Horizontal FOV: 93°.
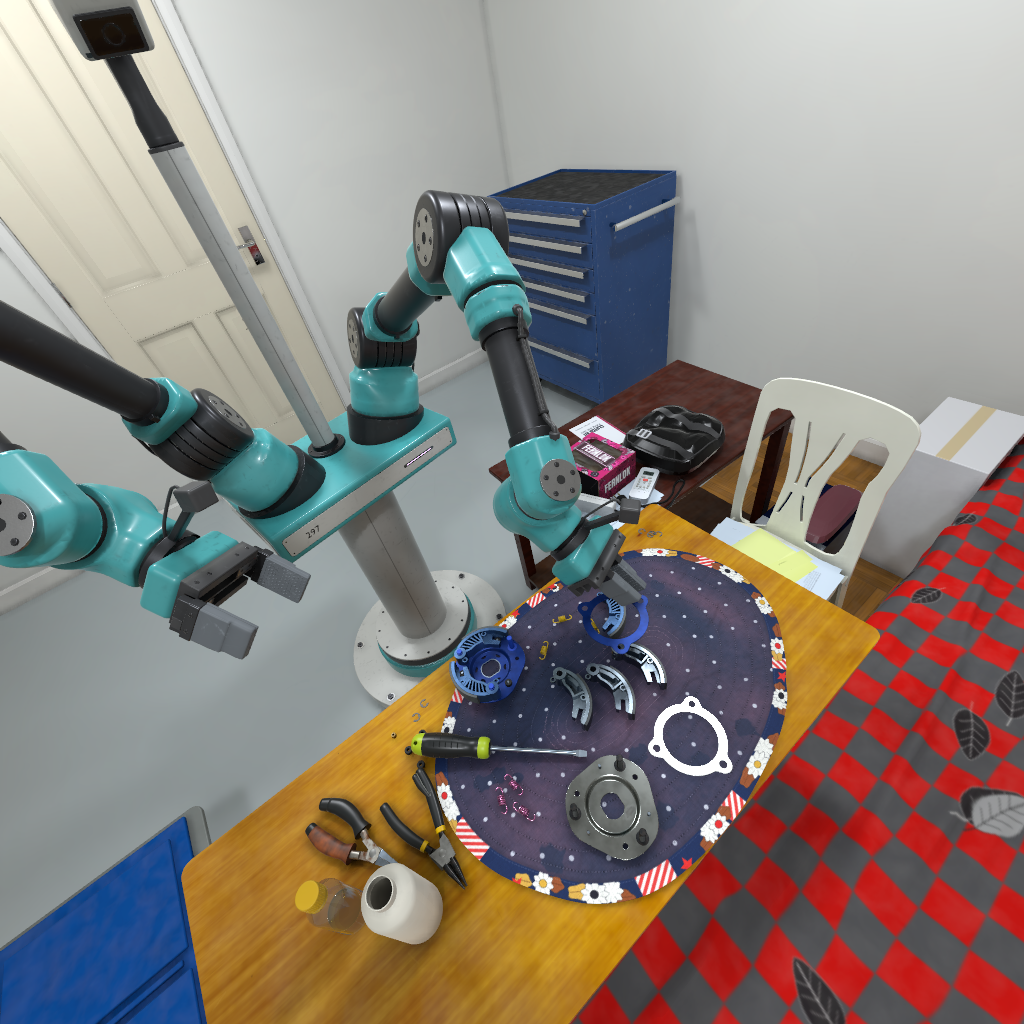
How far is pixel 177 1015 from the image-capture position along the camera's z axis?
2.818 ft

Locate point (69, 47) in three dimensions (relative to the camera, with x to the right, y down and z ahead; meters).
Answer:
(-1.447, -1.518, 1.569)

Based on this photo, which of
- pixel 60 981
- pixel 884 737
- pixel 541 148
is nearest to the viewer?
pixel 884 737

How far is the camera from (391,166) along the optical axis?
229.2 cm

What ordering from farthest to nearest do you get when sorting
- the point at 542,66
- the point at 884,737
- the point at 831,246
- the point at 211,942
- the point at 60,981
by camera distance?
the point at 542,66 → the point at 831,246 → the point at 60,981 → the point at 884,737 → the point at 211,942

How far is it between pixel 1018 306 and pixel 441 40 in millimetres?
2486

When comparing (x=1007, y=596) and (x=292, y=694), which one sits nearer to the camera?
(x=1007, y=596)

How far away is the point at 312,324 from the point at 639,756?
246.3 centimetres

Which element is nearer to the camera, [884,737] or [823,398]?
[884,737]

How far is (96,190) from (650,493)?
7.375 feet

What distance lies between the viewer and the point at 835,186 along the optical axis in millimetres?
1551

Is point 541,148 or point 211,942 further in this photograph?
point 541,148

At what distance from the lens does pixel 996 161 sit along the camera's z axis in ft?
4.13

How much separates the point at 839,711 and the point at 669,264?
6.303ft

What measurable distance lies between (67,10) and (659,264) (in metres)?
1.98

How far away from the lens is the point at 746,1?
147.9 cm

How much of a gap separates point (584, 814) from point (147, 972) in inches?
39.16

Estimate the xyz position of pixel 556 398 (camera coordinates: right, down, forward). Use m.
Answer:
(0.248, -0.632, 2.673)

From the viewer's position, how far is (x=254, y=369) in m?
2.35

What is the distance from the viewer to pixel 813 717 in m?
0.61

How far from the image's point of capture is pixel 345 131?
2118mm

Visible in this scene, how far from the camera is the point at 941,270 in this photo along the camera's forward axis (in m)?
1.46

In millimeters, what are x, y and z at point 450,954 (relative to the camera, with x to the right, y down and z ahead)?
(-65, 467, 507)
